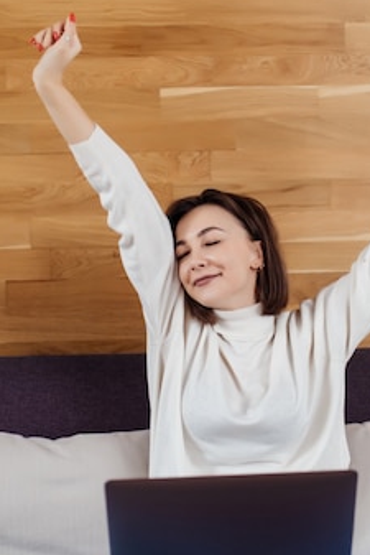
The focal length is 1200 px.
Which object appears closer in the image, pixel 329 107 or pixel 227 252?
pixel 227 252

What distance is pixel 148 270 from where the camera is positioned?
2.20 m

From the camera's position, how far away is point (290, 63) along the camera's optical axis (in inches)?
106

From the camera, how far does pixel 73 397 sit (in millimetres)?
2428

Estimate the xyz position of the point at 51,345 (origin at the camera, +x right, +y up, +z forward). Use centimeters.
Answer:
(-30, -15, 273)

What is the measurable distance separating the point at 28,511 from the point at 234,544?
55 centimetres

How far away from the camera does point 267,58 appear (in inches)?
107

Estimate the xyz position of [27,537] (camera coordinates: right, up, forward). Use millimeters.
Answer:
(-291, -480, 2198)

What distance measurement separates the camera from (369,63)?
271 cm

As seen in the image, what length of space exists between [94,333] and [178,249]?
0.53 metres

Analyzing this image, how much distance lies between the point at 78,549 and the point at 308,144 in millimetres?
1069

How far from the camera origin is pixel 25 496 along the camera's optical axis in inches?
87.0

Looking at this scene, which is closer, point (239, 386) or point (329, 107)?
point (239, 386)

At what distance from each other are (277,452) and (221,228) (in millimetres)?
435

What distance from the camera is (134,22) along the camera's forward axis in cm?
269

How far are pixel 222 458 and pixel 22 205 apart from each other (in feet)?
2.80

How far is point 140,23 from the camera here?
8.84 feet

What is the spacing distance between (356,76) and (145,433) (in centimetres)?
97

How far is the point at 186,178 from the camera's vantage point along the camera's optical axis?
2710 mm

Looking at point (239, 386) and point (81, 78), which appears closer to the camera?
point (239, 386)

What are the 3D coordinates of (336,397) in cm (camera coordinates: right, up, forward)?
(28, -22, 220)
